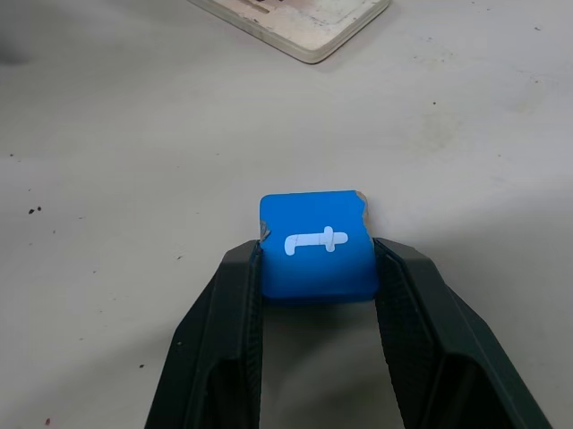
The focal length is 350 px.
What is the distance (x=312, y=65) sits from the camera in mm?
139

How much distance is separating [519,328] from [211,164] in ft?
0.325

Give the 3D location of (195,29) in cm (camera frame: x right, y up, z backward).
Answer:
(-3.7, 8.1, -15.3)

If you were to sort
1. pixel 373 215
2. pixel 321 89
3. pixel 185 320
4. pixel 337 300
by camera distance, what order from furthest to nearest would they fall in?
pixel 321 89, pixel 373 215, pixel 337 300, pixel 185 320

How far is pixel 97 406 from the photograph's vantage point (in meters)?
0.083

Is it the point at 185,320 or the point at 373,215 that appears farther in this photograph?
the point at 373,215

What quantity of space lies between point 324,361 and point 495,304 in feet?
0.156

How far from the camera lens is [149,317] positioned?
9.4 cm

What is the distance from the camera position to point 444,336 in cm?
6.0

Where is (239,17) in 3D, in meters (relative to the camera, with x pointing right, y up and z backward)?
(-0.018, 0.087, -0.154)

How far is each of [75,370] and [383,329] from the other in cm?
7.7

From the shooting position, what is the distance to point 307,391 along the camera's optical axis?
8.3 centimetres

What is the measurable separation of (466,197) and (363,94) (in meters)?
0.053

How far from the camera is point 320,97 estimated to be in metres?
0.131

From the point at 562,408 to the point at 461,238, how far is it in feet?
0.148

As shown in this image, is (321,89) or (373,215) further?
(321,89)

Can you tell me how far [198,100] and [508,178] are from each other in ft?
0.362

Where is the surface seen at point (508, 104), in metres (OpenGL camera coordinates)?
(0.082, 0.040, -0.125)

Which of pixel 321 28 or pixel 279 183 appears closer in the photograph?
pixel 279 183

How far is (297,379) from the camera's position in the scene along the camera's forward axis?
0.085 meters

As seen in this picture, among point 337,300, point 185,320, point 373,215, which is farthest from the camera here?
point 373,215

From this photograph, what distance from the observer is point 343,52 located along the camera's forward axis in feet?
0.465

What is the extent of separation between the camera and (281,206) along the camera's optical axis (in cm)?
9.7
